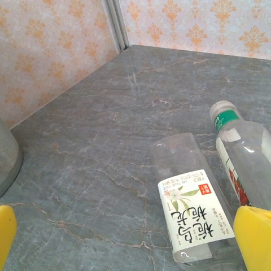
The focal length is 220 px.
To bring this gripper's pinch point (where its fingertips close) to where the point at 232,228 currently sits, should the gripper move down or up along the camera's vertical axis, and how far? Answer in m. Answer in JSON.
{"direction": "down", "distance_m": 0.055}

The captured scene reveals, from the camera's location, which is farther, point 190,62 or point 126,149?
point 190,62

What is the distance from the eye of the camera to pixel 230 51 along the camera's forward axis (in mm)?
542

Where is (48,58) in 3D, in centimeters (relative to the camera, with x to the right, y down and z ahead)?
(-25.3, -22.3, 62.7)

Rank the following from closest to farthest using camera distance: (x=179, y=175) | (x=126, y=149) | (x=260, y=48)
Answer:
1. (x=179, y=175)
2. (x=126, y=149)
3. (x=260, y=48)

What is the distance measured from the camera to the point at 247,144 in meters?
0.27

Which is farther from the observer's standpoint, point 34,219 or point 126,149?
point 126,149

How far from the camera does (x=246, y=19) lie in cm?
47.4

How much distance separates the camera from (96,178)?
360mm

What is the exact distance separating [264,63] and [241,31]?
9.0cm

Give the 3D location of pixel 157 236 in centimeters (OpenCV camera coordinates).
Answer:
(2.7, 12.3, 27.2)

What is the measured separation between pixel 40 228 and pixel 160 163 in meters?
0.20

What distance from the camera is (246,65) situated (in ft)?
1.60

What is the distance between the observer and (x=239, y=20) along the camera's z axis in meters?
0.48

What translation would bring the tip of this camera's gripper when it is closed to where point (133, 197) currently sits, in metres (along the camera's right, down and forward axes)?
(0.001, 0.055, 0.225)

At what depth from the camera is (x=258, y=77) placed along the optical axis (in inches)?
17.65

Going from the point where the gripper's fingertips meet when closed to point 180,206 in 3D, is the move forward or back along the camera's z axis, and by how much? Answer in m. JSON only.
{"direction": "forward", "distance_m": 0.147}

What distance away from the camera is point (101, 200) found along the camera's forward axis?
32.7cm

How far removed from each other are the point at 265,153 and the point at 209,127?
0.445 ft

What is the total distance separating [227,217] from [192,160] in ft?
0.26

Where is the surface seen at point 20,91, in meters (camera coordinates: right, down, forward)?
(-0.325, -0.123, 0.602)

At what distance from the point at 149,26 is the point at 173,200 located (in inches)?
22.84

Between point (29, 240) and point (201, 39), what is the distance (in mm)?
577

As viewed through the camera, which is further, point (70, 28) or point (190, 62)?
point (70, 28)

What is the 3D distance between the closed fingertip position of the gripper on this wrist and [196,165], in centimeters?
19.5

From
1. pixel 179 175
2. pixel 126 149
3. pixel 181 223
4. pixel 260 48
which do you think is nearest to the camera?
pixel 181 223

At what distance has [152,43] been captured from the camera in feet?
2.29
